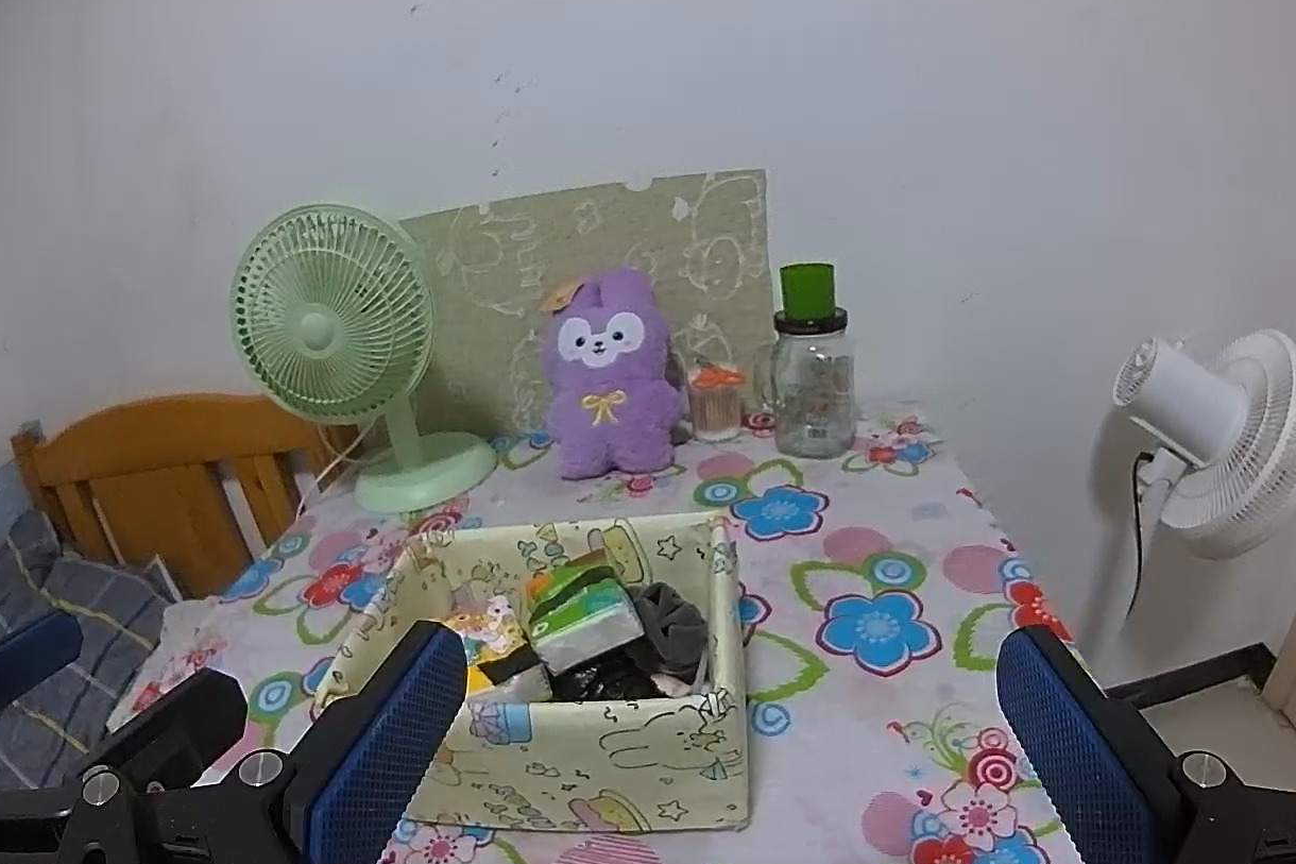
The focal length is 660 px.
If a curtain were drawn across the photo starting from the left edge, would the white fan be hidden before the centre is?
no
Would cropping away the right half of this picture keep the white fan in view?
no
